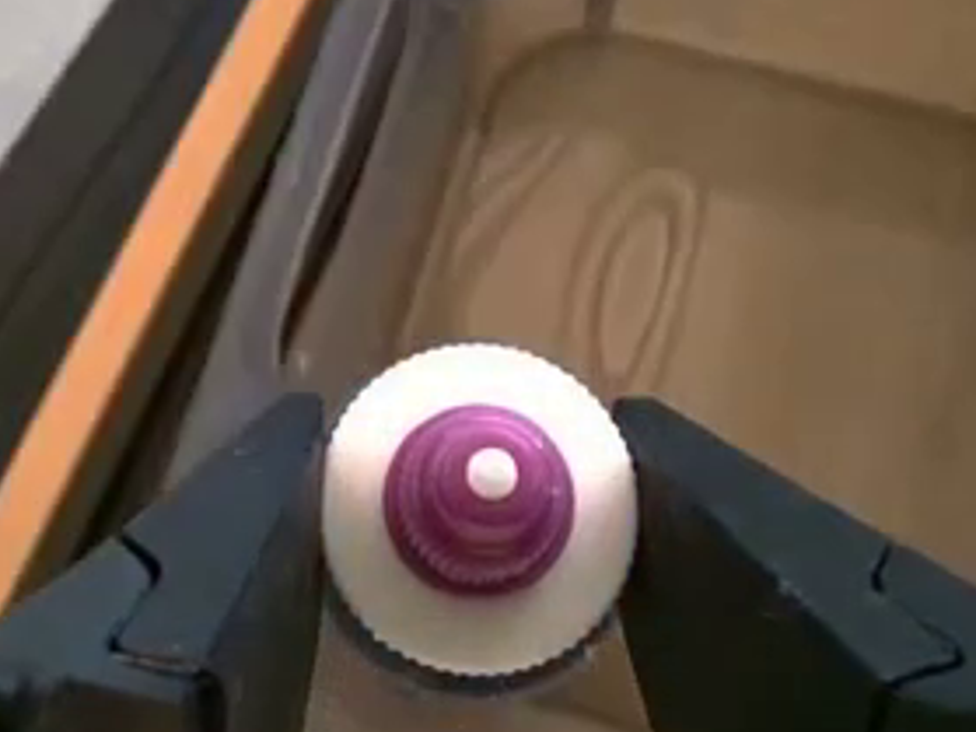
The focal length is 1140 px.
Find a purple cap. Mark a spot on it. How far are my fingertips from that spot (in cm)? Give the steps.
Where the fingertips would meet: pixel (461, 447), depth ≈ 11.0 cm
Purple cap: pixel (474, 506), depth ≈ 9.0 cm
Forward = object depth - fingertip depth = 9.0 - 11.0 = -2.0 cm
Right of the fingertips ≈ -0.1 cm
Down from the fingertips ≈ 0.1 cm
Distance = sqrt(forward^2 + right^2 + down^2) = sqrt((-2.0)^2 + (-0.1)^2 + 0.1^2) = 2.0 cm
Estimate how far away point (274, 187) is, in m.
0.196
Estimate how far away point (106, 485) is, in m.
0.184
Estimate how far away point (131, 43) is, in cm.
61.8
